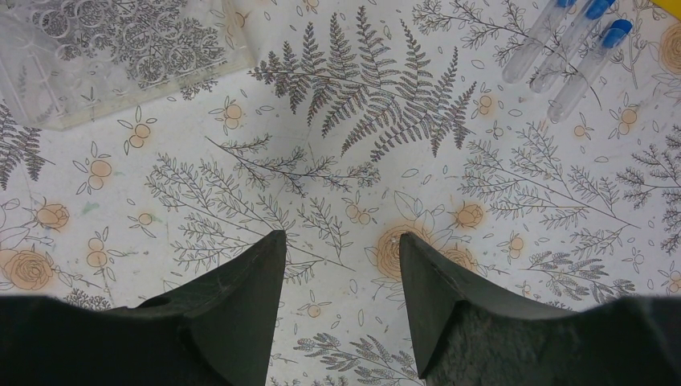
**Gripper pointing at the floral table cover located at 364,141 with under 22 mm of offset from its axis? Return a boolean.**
False

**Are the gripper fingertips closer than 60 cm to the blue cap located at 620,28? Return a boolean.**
True

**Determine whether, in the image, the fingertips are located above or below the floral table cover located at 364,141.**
Below

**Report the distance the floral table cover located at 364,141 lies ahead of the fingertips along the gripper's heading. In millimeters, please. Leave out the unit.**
105

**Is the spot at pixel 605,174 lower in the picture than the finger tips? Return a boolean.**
False

